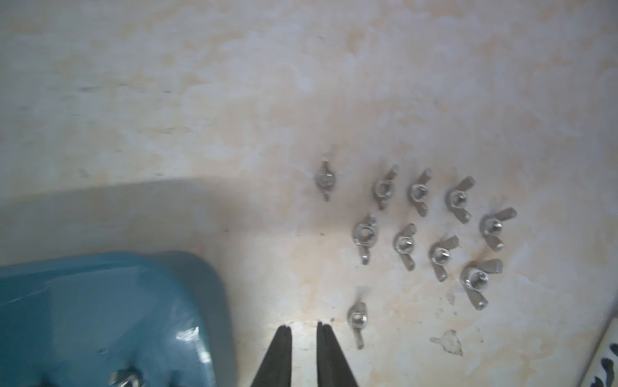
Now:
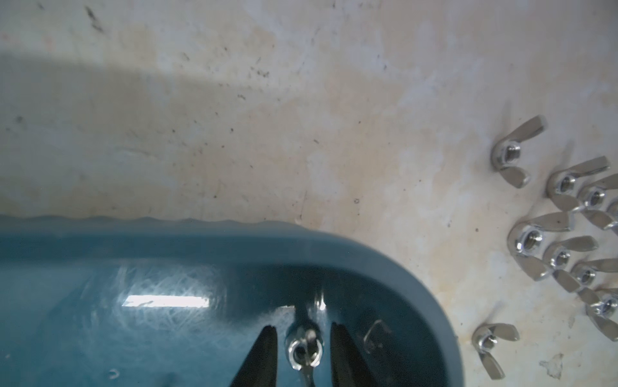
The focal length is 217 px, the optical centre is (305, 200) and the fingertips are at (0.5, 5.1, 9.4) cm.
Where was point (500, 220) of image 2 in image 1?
[341, 224]
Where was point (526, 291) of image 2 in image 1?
[388, 275]
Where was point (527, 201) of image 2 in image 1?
[360, 205]
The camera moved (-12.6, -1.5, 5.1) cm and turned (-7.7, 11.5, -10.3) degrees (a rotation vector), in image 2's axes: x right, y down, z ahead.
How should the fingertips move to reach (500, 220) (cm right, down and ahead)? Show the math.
In image 1: (341, 224)
Lens distortion: small
Without the rotation = (341, 224) rotated by (7.7, -11.5, 10.3) degrees = (295, 197)
Parallax in x = 295 - 500 = -205 px
Pixels from centre = 295 - 305 = -10 px
Depth = (focal length · move right - pixels from centre · move ahead) / parallax = (217 · (-12.6) - (-10) · 5.1) / (-205) = (-2734.2 - (-51)) / (-205) = -2683.2 / (-205) = 13.1 cm
Right of the camera ≈ 11.9 cm
Down from the camera ≈ 1.1 cm
Offset = (right, down, depth) - fingertips = (11.9, 1.1, 13.1) - (0.5, 5.1, 9.4) = (11.4, -4.0, 3.7) cm
If I closed now, would that point be between the fingertips? no
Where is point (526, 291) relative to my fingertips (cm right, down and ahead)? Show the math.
In image 1: (388, 275)
Lens distortion: small
Without the rotation = (388, 275) rotated by (7.7, -11.5, 10.3) degrees = (328, 250)
Parallax in x = 328 - 526 = -198 px
Pixels from centre = 328 - 305 = 23 px
Depth = (focal length · move right - pixels from centre · move ahead) / parallax = (217 · (-12.6) - 23 · 5.1) / (-198) = (-2734.2 - 117.3) / (-198) = -2851.5 / (-198) = 14.4 cm
Right of the camera ≈ 14.8 cm
Down from the camera ≈ 5.6 cm
Offset = (right, down, depth) - fingertips = (14.8, 5.6, 14.4) - (0.5, 5.1, 9.4) = (14.3, 0.5, 5.0) cm
If I closed now, would that point be between the fingertips? no
